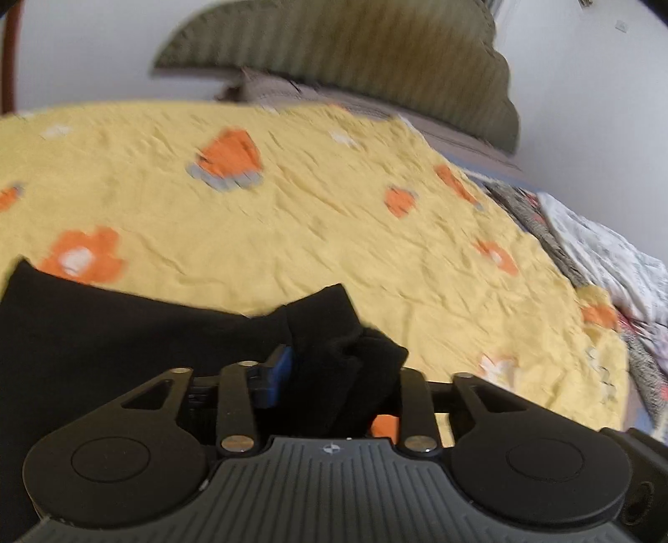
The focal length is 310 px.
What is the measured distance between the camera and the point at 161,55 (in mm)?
832

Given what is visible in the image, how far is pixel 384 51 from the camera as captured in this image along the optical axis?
107.9 cm

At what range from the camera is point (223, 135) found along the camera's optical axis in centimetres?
44.7

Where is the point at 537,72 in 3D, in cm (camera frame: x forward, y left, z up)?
(130.5, -129.3, 133.1)

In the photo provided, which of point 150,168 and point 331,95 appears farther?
point 331,95

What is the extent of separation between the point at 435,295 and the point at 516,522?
0.301 metres

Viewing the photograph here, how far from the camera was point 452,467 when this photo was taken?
0.173ft

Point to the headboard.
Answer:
(355, 63)

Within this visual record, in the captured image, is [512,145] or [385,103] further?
[512,145]

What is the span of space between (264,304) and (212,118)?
1.413 ft

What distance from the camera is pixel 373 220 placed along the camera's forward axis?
39.3 centimetres

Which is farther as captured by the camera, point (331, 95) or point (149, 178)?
point (331, 95)

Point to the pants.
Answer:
[125,334]

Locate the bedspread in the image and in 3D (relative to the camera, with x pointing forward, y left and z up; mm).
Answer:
(334, 234), at (343, -4, 55)

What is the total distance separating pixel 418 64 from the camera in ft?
3.816

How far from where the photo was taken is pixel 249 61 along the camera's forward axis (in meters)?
0.976

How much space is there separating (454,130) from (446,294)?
1494 mm

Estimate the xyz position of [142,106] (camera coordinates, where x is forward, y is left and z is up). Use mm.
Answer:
(459, 368, 348)

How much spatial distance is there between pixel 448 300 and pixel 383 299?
0.083 metres

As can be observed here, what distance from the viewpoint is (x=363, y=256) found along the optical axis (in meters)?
0.333
